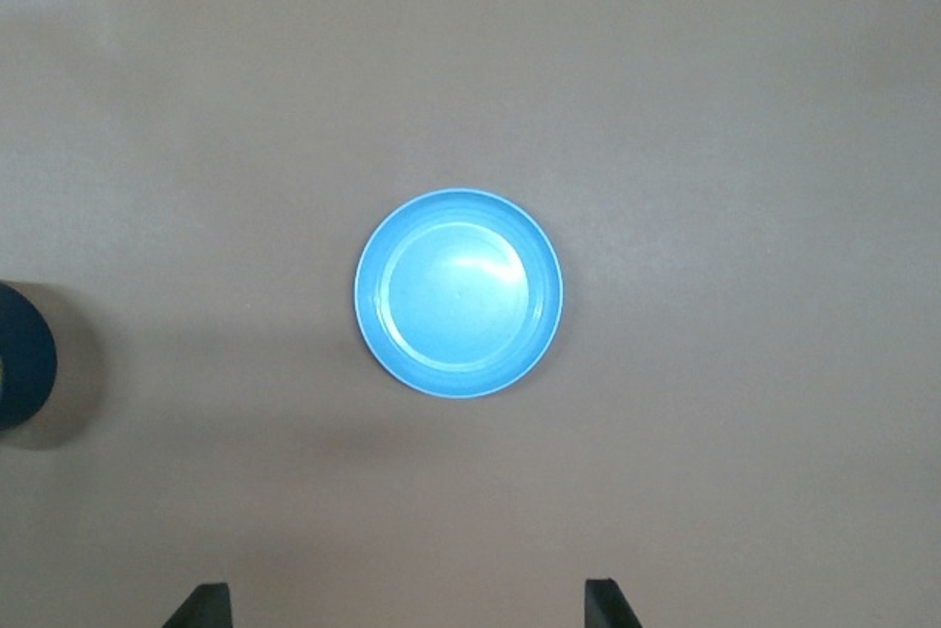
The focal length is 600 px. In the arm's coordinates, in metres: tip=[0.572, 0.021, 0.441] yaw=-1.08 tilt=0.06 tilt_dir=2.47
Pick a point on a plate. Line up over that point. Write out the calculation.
Plate: pixel (461, 276)
Spot straight below the gripper: (455, 372)
Error right in the picture ~ 0.007 m
Error up in the picture ~ 0.094 m
Picture right, in the arm's axes = (cos(yaw), sin(yaw)) = (cos(-1.08), sin(-1.08)) = (0.471, -0.882)
Picture up, in the arm's axes = (-sin(yaw), cos(yaw)) = (0.882, 0.471)
Move = error right * picture right + error up * picture up = 0.007 * (0.471, -0.882) + 0.094 * (0.882, 0.471) = (0.086, 0.038) m
Goal = tip + move = (0.572, 0.021) + (0.086, 0.038) = (0.658, 0.059) m
Length of the move = sqrt(0.086**2 + 0.038**2) = 0.094 m
Lined up before the move (within 0.02 m)? 0.094 >= 0.02, so no
